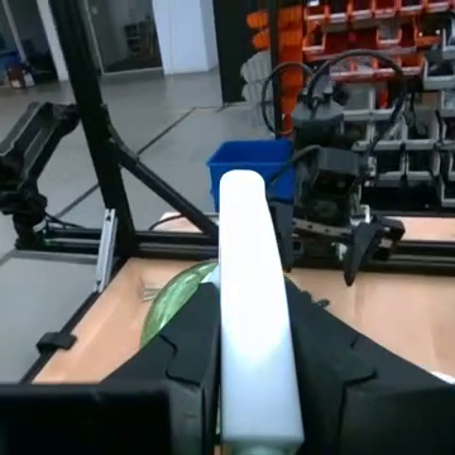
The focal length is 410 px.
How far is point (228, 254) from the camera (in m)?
0.100
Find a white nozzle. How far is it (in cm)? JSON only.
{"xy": [253, 303], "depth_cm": 8.6}
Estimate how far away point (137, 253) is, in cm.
80.5
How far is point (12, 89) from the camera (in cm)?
639.2
